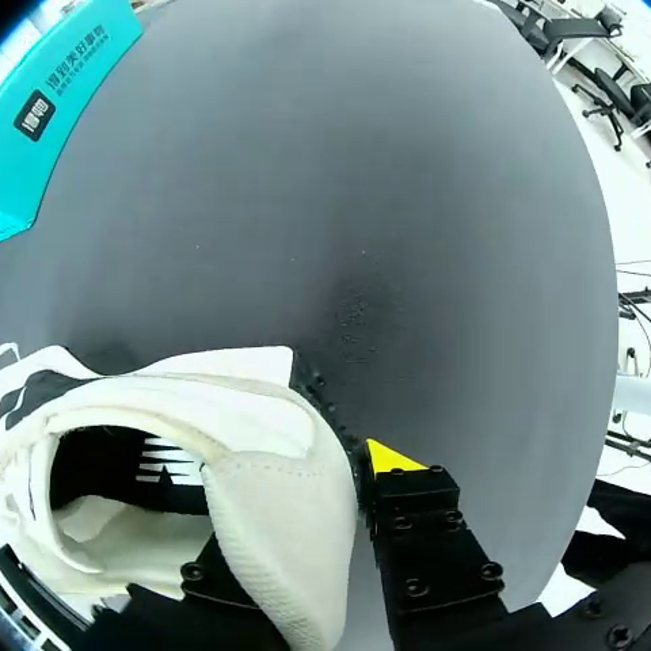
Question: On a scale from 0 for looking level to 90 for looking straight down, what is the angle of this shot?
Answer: 88 deg

